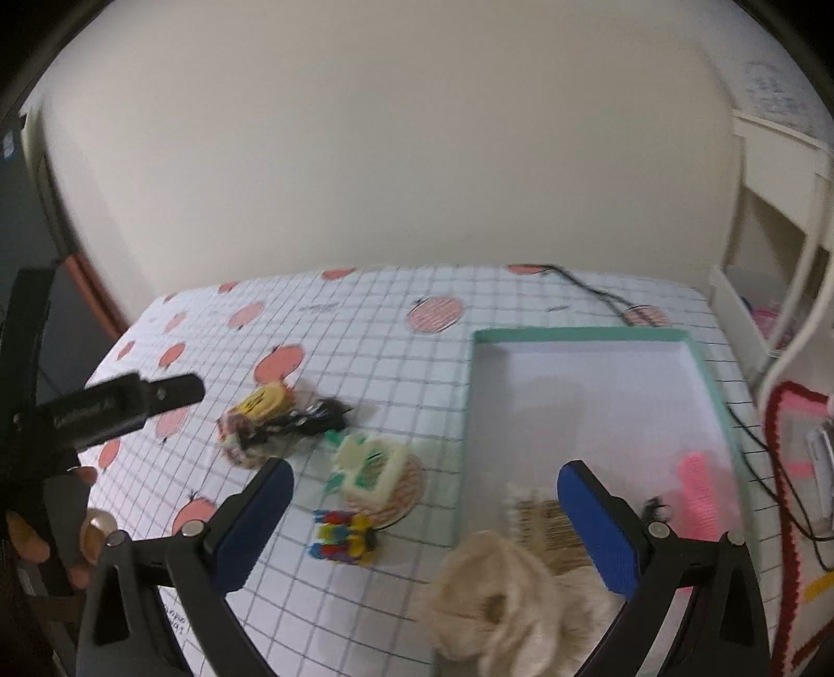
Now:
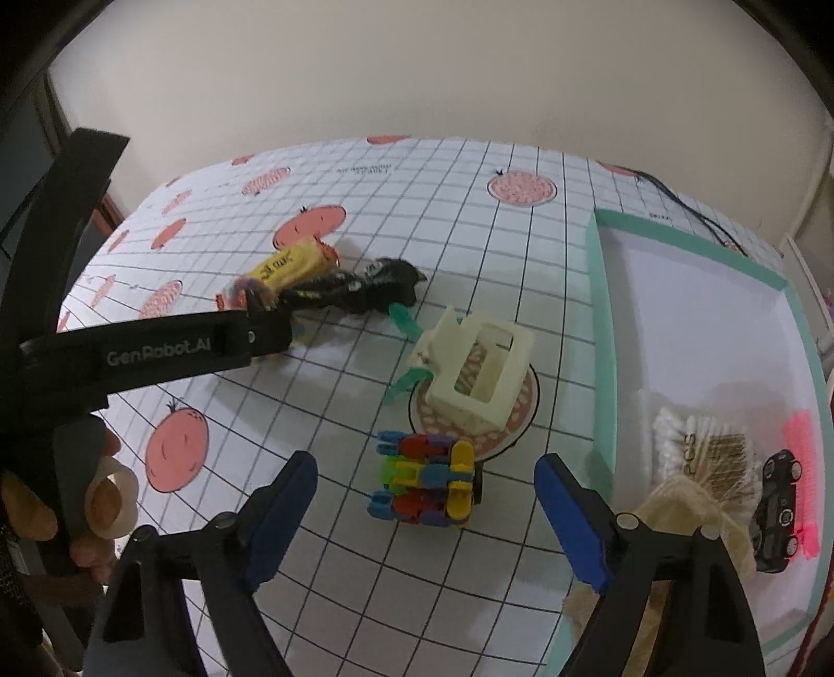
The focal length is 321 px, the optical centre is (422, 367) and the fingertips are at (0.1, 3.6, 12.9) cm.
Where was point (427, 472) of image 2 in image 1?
[336, 531]
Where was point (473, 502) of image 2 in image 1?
[366, 549]
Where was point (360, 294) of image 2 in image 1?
[307, 425]
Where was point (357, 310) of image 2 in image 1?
[309, 433]
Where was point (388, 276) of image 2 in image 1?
[325, 411]
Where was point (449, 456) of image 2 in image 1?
[349, 523]
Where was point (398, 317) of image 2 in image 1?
[330, 439]
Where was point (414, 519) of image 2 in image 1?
[332, 558]
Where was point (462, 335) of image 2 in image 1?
[358, 452]
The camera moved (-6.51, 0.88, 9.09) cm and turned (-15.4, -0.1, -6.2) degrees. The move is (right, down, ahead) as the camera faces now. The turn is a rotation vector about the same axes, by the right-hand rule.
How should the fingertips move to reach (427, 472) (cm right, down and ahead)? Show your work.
Match in image 1: (336, 531)
Lens distortion: too large to triangulate
Depth by eye: about 11.0 cm
Right of the camera: about 0.2 cm
Down from the camera: about 3.8 cm
From the fingertips = (right, down, depth) - fingertips = (0.2, 3.8, 11.0) - (0.1, 3.6, 12.9) = (0.1, 0.2, -1.9) cm
Between the fingers? yes
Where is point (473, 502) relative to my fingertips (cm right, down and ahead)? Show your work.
Match in image 1: (366, 549)
Lens distortion: too large to triangulate
Depth by eye: about 11.8 cm
Right of the camera: about 2.0 cm
Down from the camera: about 5.4 cm
From the fingertips = (right, down, depth) - fingertips = (2.0, 5.4, 11.8) - (0.1, 3.6, 12.9) = (1.9, 1.8, -1.1) cm
Between the fingers? maybe
